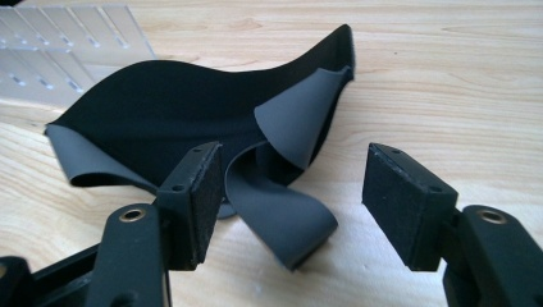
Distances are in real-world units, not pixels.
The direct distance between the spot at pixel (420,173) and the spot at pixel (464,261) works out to 2.5cm.
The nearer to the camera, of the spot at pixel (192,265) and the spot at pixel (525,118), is the spot at pixel (192,265).
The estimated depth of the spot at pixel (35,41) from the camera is 30.8cm.
